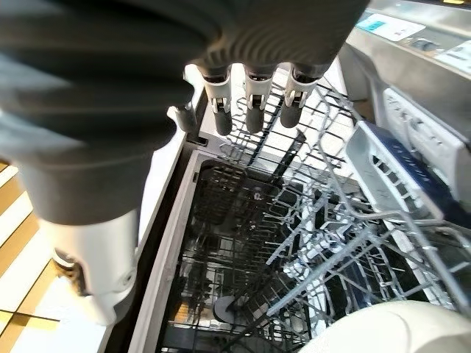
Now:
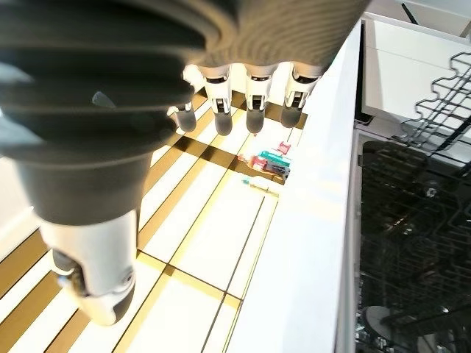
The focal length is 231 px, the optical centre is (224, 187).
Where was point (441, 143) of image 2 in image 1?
[249, 161]
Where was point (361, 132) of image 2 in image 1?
[201, 152]
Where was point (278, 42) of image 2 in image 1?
moved
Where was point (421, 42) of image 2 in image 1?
hidden
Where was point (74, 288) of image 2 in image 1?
on the gripper
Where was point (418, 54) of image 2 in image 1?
hidden
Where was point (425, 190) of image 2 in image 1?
[253, 195]
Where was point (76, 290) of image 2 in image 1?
on the gripper
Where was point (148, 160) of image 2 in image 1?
on the gripper
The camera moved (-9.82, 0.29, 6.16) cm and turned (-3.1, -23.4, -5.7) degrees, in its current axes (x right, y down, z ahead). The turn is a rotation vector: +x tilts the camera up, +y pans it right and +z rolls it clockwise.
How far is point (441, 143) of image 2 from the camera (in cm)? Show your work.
Match in image 1: (249, 161)
Lens distortion: small
Corrected for the turn = (249, 161) rotated by (3.1, 23.4, 5.7) degrees = (359, 152)
Disparity in x = 359 - 441 = -82 px
Pixels from centre = 359 - 224 = 135 px
Depth = (focal length * move right - pixels from centre * move ahead) / disparity = (231 * (-9.82) - 135 * 6.16) / (-82) = (-2268.42 - 831.6) / (-82) = -3100.02 / (-82) = 37.8 cm
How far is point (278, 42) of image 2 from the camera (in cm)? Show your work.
Match in image 1: it moved, so can't triangulate
Depth: about 7.2 cm
